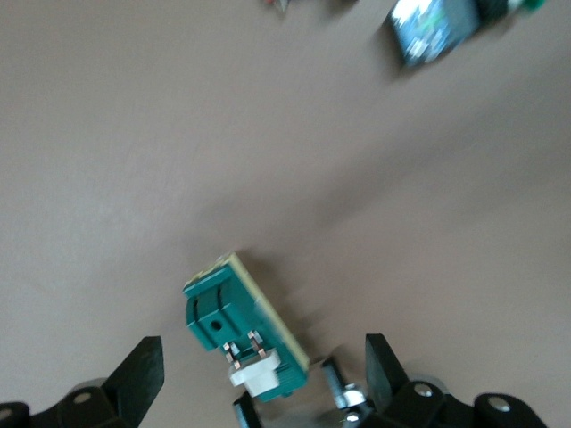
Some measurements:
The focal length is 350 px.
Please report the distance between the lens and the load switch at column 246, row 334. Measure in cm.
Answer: It's roughly 25.3cm from the lens.
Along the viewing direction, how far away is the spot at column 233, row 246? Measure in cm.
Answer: The depth is 27.3cm.
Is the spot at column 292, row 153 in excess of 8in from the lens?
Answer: yes
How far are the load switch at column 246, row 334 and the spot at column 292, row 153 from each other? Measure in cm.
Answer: Straight line: 13.6cm.
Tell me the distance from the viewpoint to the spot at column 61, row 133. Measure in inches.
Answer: About 10.1in.
